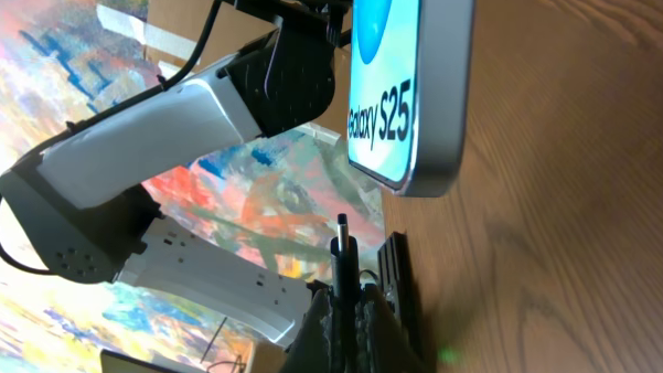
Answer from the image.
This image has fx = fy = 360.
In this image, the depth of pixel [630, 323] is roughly 24.4 cm.
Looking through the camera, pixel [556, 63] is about 40.3 cm away.
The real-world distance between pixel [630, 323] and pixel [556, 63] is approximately 29.0 cm.
